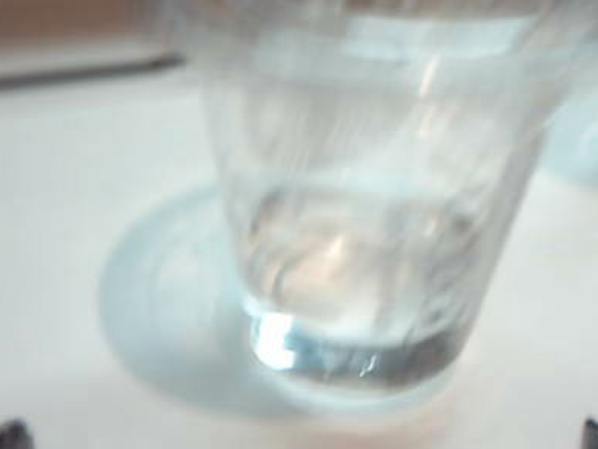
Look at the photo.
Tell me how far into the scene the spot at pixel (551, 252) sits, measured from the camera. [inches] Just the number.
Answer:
9.4
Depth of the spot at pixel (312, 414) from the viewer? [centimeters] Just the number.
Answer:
18.6
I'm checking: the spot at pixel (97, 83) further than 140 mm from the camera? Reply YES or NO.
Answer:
YES.
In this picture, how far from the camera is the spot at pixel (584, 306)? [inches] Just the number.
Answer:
8.5
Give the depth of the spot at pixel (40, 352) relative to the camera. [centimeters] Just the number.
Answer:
20.3
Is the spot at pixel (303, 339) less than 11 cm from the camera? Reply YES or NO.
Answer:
NO.
